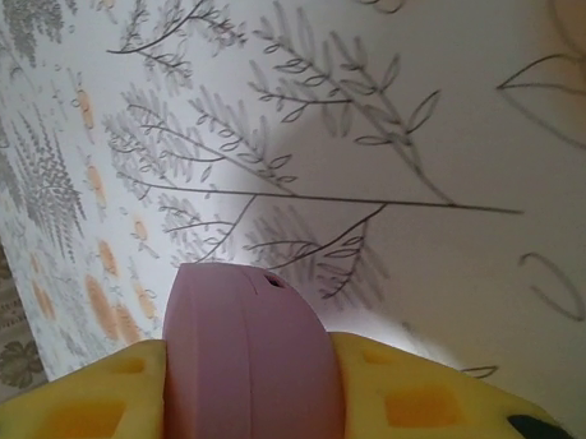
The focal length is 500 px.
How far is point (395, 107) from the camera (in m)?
0.08
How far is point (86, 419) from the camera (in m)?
0.07
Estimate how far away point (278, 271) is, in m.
0.13
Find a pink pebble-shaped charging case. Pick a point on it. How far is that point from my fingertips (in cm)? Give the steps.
Where the fingertips would meet: at (248, 363), depth ≈ 9.3 cm
Pink pebble-shaped charging case: at (254, 393), depth ≈ 7.1 cm
Ahead = object depth - fingertip depth = 7.1 - 9.3 = -2.2 cm
Right of the fingertips ≈ 0.1 cm
Down from the fingertips ≈ -0.4 cm
Total distance = sqrt(ahead^2 + right^2 + down^2) = sqrt((-2.2)^2 + 0.1^2 + (-0.4)^2) = 2.2 cm
